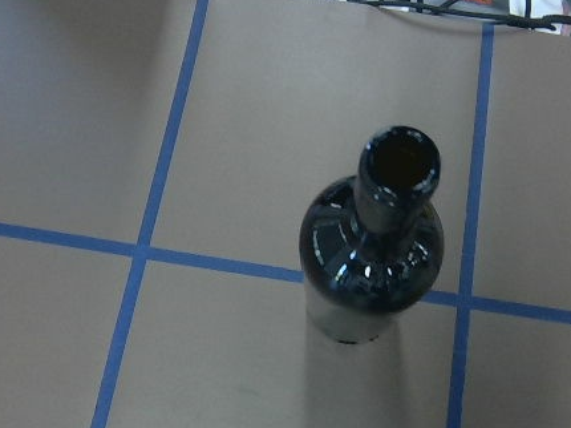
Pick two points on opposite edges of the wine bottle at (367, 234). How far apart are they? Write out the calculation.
Actual span ≈ 6.9 cm
Edge pixels: (300, 237), (443, 232)
Span in pixels = √((443 - 300)² + (237 - 232)²) = 143 px
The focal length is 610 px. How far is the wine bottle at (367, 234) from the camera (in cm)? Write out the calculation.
Depth = focal length · actual span / span in pixels = 610 · 6.9 / 143 = 29.4 cm
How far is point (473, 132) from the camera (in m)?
0.490
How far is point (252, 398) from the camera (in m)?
0.427
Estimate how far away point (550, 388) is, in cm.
43.7
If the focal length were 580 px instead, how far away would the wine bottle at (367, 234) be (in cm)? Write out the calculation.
Depth = focal length · actual span / span in pixels = 580 · 6.9 / 143 = 28.0 cm
